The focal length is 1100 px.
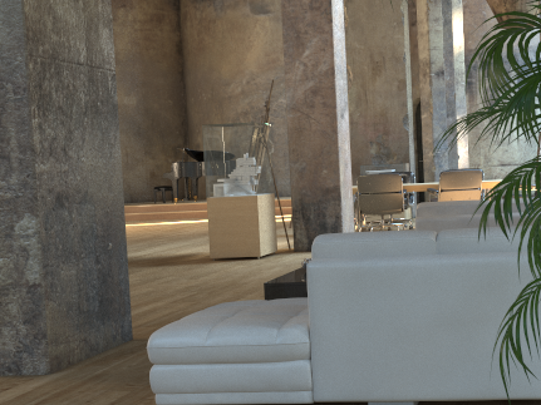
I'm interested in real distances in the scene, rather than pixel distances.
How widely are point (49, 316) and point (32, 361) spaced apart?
0.25m

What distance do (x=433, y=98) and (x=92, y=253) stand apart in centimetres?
1325

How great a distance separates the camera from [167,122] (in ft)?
96.0

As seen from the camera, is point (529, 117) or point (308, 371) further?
point (308, 371)

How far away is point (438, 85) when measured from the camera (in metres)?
19.0

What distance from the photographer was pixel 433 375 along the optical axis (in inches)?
171

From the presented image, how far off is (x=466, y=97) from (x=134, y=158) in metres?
8.62

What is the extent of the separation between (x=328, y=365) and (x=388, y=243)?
21.7 inches

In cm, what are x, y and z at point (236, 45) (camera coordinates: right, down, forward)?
(-79, -383, 2747)

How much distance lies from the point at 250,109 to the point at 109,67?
20.7 m

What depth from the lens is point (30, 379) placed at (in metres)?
5.73

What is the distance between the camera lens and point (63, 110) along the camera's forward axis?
614 cm

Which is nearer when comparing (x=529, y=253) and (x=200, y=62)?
(x=529, y=253)

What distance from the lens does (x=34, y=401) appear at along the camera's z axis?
513cm

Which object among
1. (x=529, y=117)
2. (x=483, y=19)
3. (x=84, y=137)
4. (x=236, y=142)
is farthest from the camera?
(x=236, y=142)

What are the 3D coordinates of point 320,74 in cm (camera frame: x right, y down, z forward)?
(61, -152, 1323)

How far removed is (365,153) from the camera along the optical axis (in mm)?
20155

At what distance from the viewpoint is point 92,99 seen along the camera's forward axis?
651 centimetres

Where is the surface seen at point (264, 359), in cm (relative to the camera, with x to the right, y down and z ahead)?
(-2, 64, 451)

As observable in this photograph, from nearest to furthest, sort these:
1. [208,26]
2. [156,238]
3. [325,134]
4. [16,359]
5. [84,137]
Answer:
[16,359] → [84,137] → [325,134] → [156,238] → [208,26]

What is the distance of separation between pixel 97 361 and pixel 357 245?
2183 millimetres

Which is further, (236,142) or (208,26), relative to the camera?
(236,142)

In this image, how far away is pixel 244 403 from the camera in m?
4.56
